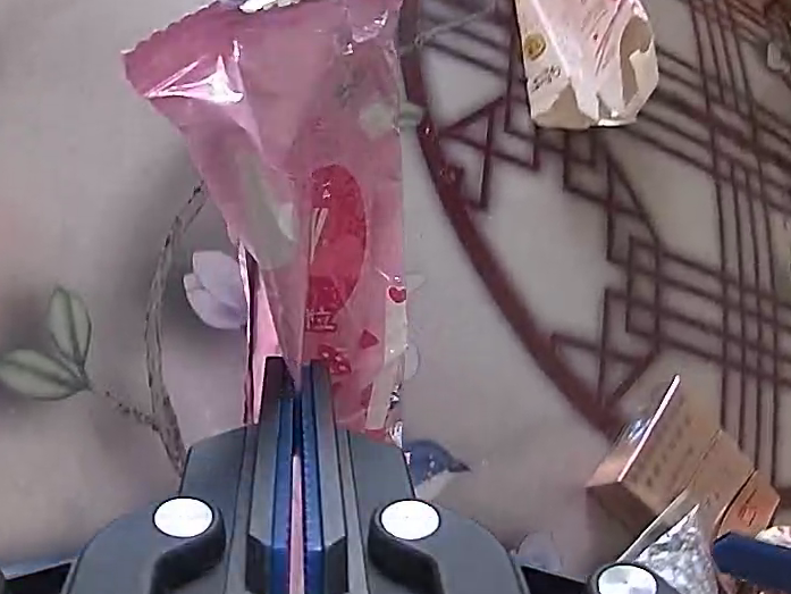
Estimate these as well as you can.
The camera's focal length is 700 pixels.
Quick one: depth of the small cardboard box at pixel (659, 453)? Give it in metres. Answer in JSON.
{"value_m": 0.235}

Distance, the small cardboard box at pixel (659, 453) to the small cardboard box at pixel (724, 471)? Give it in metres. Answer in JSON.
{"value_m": 0.041}

